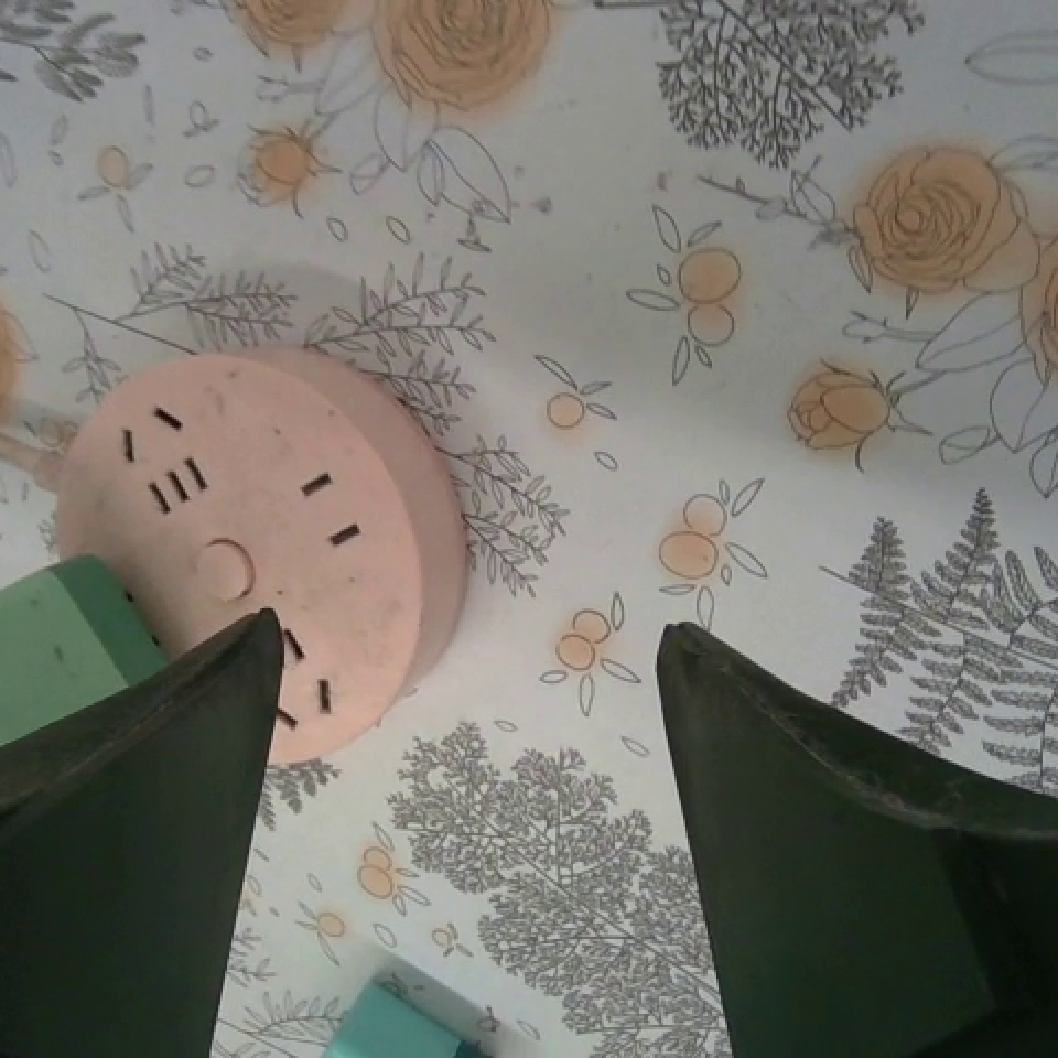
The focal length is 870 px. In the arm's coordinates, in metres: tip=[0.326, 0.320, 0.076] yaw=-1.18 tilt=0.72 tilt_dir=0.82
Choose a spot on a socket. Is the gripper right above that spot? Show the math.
Socket: at (241, 483)
Spot straight below the gripper: (561, 550)
Error right in the picture ~ -0.068 m
Error up in the picture ~ 0.017 m
Picture right, in the arm's axes = (cos(yaw), sin(yaw)) = (cos(-1.18), sin(-1.18)) = (0.381, -0.925)
Picture up, in the arm's axes = (-sin(yaw), cos(yaw)) = (0.925, 0.381)
Move = error right * picture right + error up * picture up = -0.068 * (0.381, -0.925) + 0.017 * (0.925, 0.381) = (-0.010, 0.069) m
New position = tip + move = (0.326, 0.320) + (-0.010, 0.069) = (0.316, 0.389) m
Length of the move = sqrt((-0.010)**2 + 0.069**2) = 0.070 m
Lined up (within 0.02 m)? 0.070 >= 0.02, so no
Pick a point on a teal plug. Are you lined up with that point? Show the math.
Teal plug: at (60, 640)
Spot straight below the gripper: (561, 550)
Error right in the picture ~ -0.096 m
Error up in the picture ~ -0.015 m
Picture right, in the arm's axes = (cos(yaw), sin(yaw)) = (cos(-1.18), sin(-1.18)) = (0.381, -0.925)
Picture up, in the arm's axes = (-sin(yaw), cos(yaw)) = (0.925, 0.381)
Move = error right * picture right + error up * picture up = -0.096 * (0.381, -0.925) + (-0.015) * (0.925, 0.381) = (-0.050, 0.083) m
New position = tip + move = (0.326, 0.320) + (-0.050, 0.083) = (0.276, 0.403) m
Length of the move = sqrt((-0.050)**2 + 0.083**2) = 0.097 m
Lined up (within 0.02 m)? 0.097 >= 0.02, so no
